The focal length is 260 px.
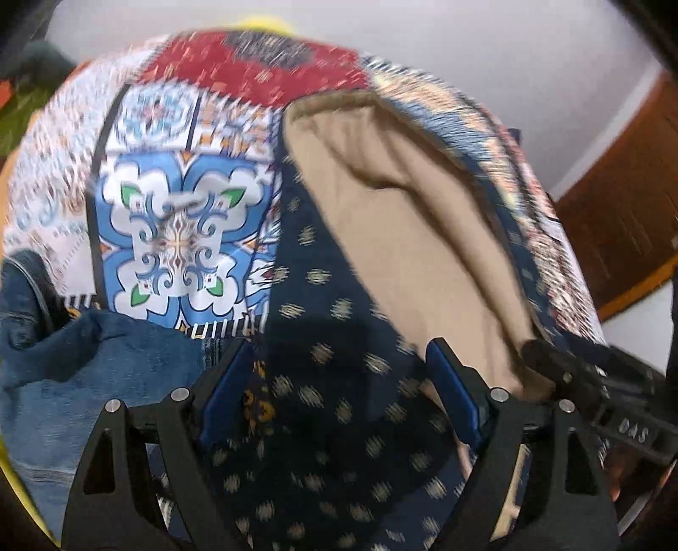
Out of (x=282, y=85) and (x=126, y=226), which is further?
(x=282, y=85)

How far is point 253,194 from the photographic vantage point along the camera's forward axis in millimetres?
165

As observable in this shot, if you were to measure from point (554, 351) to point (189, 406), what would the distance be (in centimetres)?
17.8

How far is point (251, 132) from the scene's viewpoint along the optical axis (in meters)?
0.166

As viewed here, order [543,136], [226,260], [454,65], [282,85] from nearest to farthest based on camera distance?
[226,260] → [282,85] → [454,65] → [543,136]

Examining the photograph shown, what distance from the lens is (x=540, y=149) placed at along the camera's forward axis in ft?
3.626

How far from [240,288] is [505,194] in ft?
0.749

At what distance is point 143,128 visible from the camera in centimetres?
11.4

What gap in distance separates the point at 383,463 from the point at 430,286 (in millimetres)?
104

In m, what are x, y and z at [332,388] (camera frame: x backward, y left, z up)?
(-0.118, 0.004, -0.056)

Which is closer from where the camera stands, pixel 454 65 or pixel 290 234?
pixel 290 234

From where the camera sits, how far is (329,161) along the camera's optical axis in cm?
17.4

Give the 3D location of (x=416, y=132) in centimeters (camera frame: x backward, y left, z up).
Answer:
(-16.3, -5.6, 10.3)

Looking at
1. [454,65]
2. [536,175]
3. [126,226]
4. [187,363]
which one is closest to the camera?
[126,226]

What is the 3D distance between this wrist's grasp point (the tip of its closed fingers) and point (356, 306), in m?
0.020

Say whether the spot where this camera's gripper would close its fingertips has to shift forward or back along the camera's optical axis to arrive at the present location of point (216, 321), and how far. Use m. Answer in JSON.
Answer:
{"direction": "forward", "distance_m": 0.030}

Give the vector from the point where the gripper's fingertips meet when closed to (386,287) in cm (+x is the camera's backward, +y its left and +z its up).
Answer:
(-1.7, -2.7, 2.7)

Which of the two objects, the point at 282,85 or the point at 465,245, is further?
the point at 282,85

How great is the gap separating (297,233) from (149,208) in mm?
97

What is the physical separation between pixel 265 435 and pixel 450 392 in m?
0.104

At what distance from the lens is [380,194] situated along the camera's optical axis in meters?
0.180

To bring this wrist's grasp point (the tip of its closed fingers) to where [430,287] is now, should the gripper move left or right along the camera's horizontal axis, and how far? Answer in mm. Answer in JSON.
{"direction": "right", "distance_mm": 55}

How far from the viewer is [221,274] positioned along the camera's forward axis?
166mm

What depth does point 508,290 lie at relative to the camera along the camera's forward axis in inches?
5.47

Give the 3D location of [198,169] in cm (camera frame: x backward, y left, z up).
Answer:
(-13.9, 9.1, 6.6)

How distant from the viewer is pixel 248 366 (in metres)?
0.099

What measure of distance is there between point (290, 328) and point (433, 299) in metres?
0.084
